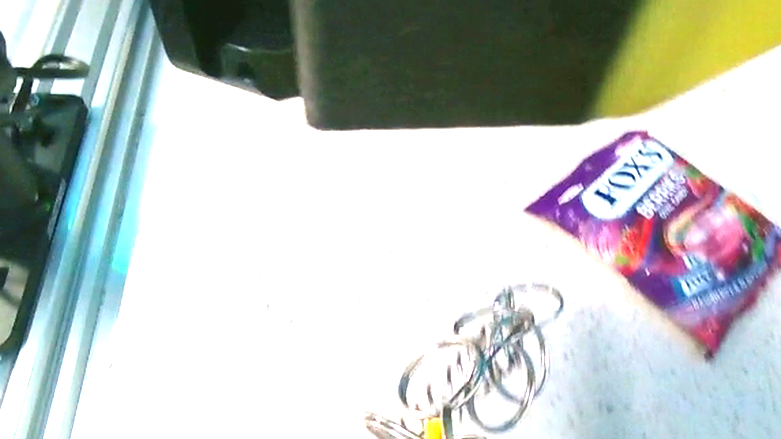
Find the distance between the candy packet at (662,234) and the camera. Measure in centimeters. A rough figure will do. 37 centimetres
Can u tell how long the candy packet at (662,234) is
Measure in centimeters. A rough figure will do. 16 centimetres
